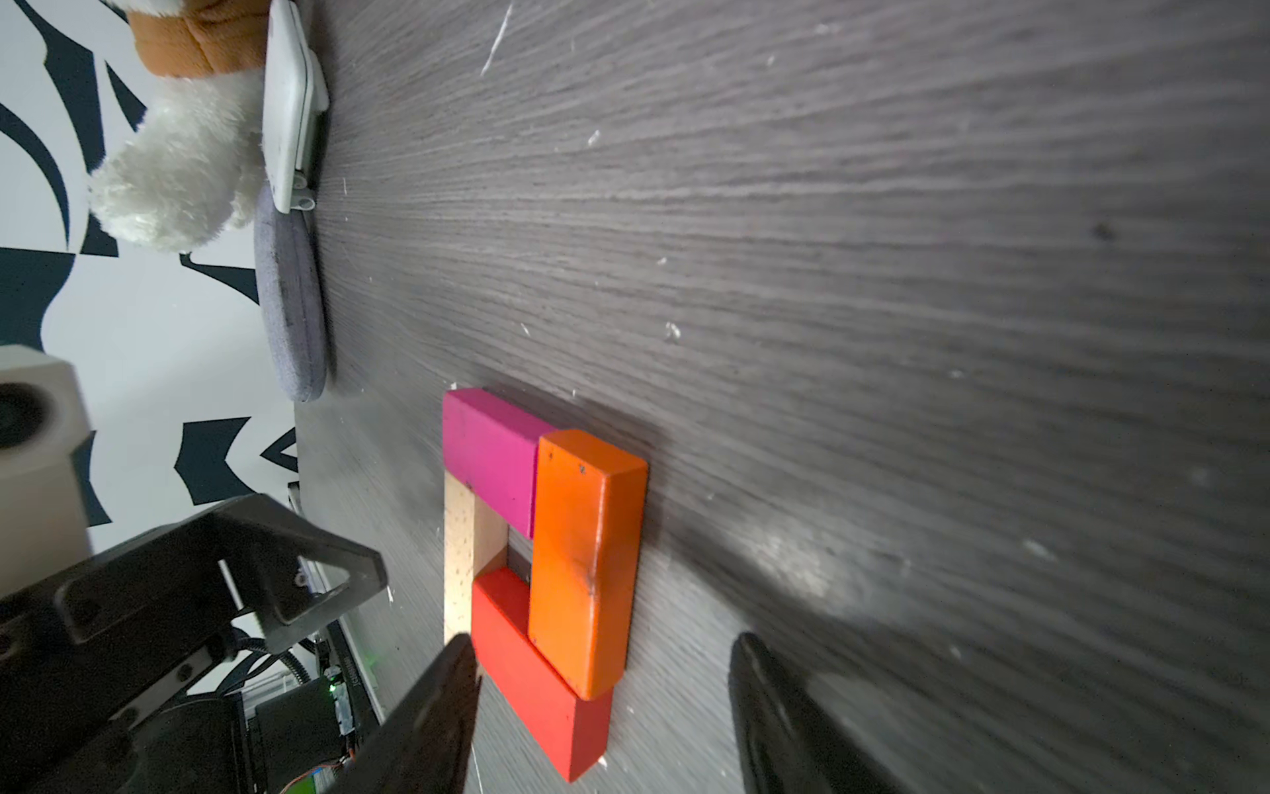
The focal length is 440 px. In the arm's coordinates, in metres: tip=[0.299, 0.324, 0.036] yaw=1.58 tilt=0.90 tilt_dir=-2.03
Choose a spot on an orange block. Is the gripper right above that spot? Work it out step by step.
Orange block: at (592, 481)
Spot straight below the gripper: (678, 616)
Offset right in the image ≈ -0.014 m
Offset up in the image ≈ 0.032 m
Image right, in the arm's axes = (cos(yaw), sin(yaw)) = (cos(1.58), sin(1.58)) = (-0.009, 1.000)
Image up, in the arm's axes = (-sin(yaw), cos(yaw)) = (-1.000, -0.009)
Move = offset right × image right + offset up × image up = -0.014 × (-0.009, 1.000) + 0.032 × (-1.000, -0.009) = (-0.032, -0.014) m
Target = tip + move = (0.299, 0.324) + (-0.032, -0.014) = (0.267, 0.310) m
Length of the move = √((-0.032)² + (-0.014)²) = 0.035 m
Lined up (within 0.02 m)? 0.035 ≥ 0.02, so no
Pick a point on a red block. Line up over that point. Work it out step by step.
Red block: at (566, 720)
Spot straight below the gripper: (678, 616)
Offset right in the image ≈ -0.026 m
Offset up in the image ≈ -0.035 m
Image right, in the arm's axes = (cos(yaw), sin(yaw)) = (cos(1.58), sin(1.58)) = (-0.009, 1.000)
Image up, in the arm's axes = (-sin(yaw), cos(yaw)) = (-1.000, -0.009)
Move = offset right × image right + offset up × image up = -0.026 × (-0.009, 1.000) + (-0.035) × (-1.000, -0.009) = (0.035, -0.026) m
Target = tip + move = (0.299, 0.324) + (0.035, -0.026) = (0.334, 0.298) m
Length of the move = √(0.035² + (-0.026)²) = 0.044 m
Already lined up (within 0.02 m)? 0.044 ≥ 0.02, so no
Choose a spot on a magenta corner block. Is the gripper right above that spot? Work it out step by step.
Magenta corner block: at (491, 434)
Spot straight below the gripper: (678, 616)
Offset right in the image ≈ -0.061 m
Offset up in the image ≈ 0.037 m
Image right, in the arm's axes = (cos(yaw), sin(yaw)) = (cos(1.58), sin(1.58)) = (-0.009, 1.000)
Image up, in the arm's axes = (-sin(yaw), cos(yaw)) = (-1.000, -0.009)
Move = offset right × image right + offset up × image up = -0.061 × (-0.009, 1.000) + 0.037 × (-1.000, -0.009) = (-0.036, -0.061) m
Target = tip + move = (0.299, 0.324) + (-0.036, -0.061) = (0.263, 0.263) m
Length of the move = √((-0.036)² + (-0.061)²) = 0.071 m
Lined up (within 0.02 m)? 0.071 ≥ 0.02, so no
